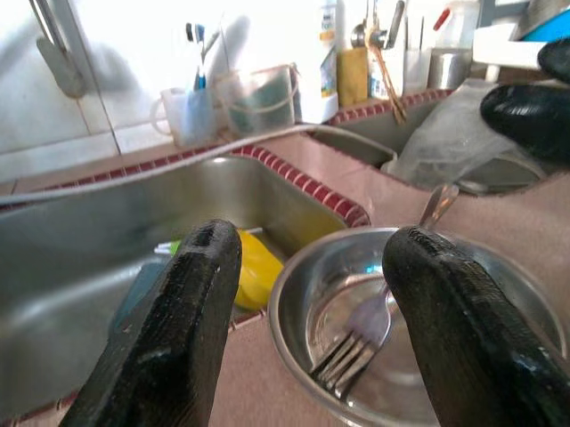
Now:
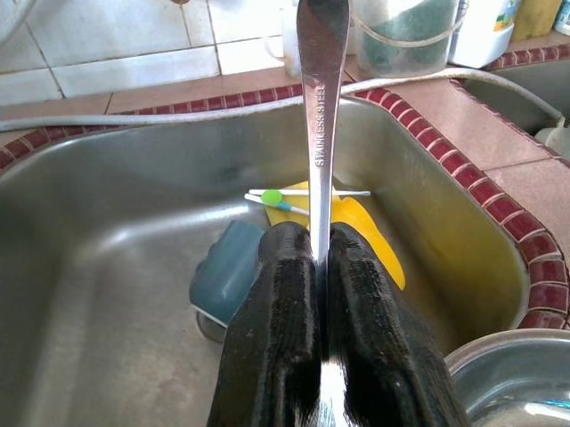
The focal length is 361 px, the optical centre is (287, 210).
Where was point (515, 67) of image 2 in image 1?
[348, 121]
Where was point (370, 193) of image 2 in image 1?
[262, 229]
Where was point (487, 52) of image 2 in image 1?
[323, 112]
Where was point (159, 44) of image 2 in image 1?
[61, 135]
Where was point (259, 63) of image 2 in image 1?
[152, 141]
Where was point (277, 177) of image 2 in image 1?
[182, 230]
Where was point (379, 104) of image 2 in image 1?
[251, 156]
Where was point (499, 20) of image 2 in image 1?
[323, 90]
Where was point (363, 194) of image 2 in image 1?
[257, 231]
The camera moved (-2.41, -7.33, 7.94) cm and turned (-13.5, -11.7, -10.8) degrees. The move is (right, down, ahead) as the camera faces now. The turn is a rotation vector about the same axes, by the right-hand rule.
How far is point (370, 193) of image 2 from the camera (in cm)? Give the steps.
Same point in image 1: (262, 229)
Lens distortion: small
With the camera's turn undone = (262, 229) rotated by (13.5, 11.7, 10.8) degrees = (341, 145)
Parallax in y = 145 - 193 = -48 px
Pixels from centre = 145 - 210 = -65 px
Depth = (focal length · move down - pixels from centre · move ahead) / parallax = (361 · (-7.33) - (-65) · 7.94) / (-48) = (-2646.13 - (-516.1)) / (-48) = -2130.03 / (-48) = 44.4 cm
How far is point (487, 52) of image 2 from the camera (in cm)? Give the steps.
Same point in image 1: (323, 112)
Lens distortion: small
With the camera's turn undone = (323, 112) rotated by (13.5, 11.7, 10.8) degrees = (437, 23)
Parallax in x = 437 - 487 = -50 px
Pixels from centre = 437 - 287 = 150 px
Depth = (focal length · move right - pixels from centre · move ahead) / parallax = (361 · (-2.41) - 150 · 7.94) / (-50) = (-870.01 - 1191) / (-50) = -2061.01 / (-50) = 41.2 cm
